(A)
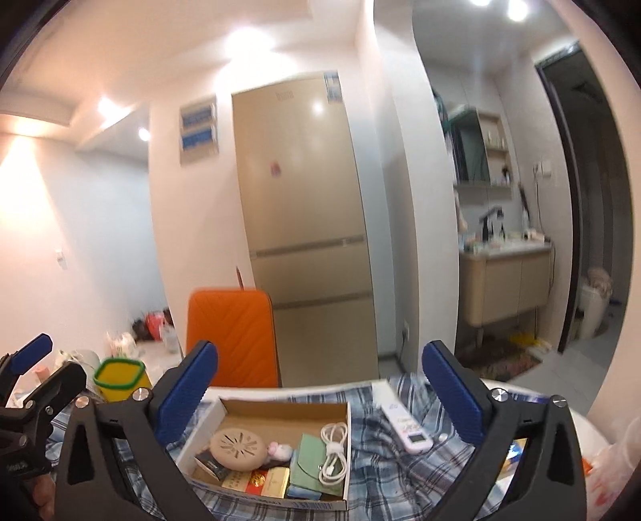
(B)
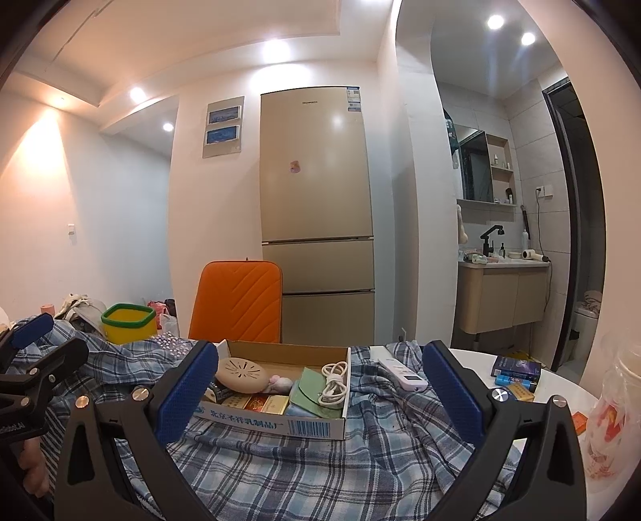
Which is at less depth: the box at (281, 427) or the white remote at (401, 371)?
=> The box.
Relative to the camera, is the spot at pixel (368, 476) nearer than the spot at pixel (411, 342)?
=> Yes.
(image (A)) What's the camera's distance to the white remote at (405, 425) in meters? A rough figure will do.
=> Approximately 0.31 m.
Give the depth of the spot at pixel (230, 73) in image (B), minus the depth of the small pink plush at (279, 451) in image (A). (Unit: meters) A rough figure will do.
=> 1.22 m.
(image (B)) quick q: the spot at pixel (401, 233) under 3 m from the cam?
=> Yes.
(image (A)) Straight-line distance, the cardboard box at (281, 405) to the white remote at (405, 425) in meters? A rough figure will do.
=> Approximately 0.21 m.
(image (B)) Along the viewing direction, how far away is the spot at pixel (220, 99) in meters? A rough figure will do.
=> Approximately 1.53 m.
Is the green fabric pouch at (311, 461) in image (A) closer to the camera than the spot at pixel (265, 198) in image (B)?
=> Yes.
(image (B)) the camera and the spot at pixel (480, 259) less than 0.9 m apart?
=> No.
